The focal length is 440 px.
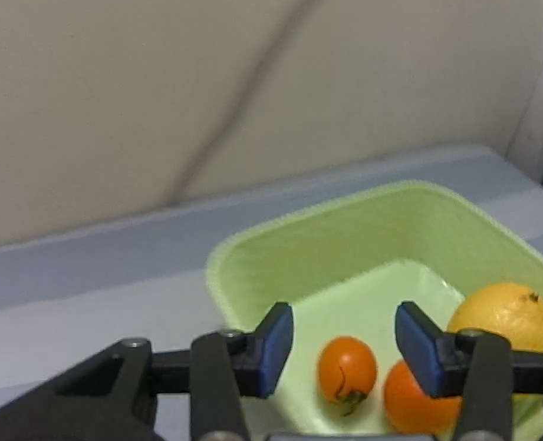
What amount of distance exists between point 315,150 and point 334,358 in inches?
8.09

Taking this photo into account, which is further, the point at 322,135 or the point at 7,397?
the point at 322,135

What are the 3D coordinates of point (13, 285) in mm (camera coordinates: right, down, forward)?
(-177, 43, 259)

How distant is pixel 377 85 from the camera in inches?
13.48

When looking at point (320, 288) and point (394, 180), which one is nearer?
point (320, 288)

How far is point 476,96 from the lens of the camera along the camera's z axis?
1.321 feet

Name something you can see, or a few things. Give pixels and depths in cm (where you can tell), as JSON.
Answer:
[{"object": "large yellow citrus", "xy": [509, 315], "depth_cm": 17.9}, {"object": "light green basket", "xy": [317, 242], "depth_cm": 24.7}, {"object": "orange tomato", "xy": [346, 368], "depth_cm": 19.1}, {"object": "mandarin", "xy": [414, 404]}]

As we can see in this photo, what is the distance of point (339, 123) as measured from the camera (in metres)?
0.35

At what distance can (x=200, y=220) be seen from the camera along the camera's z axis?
0.32 metres

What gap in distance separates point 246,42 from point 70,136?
0.429 feet

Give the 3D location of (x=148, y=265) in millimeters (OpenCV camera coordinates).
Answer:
(-83, 30, 284)

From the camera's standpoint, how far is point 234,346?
4.12 inches

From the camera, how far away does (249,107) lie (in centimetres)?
30.8

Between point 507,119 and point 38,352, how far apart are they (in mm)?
511

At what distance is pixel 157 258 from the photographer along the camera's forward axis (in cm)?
28.9

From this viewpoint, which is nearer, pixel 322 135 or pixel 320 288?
pixel 320 288

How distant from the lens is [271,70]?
0.969ft

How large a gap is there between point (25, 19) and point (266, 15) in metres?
0.15
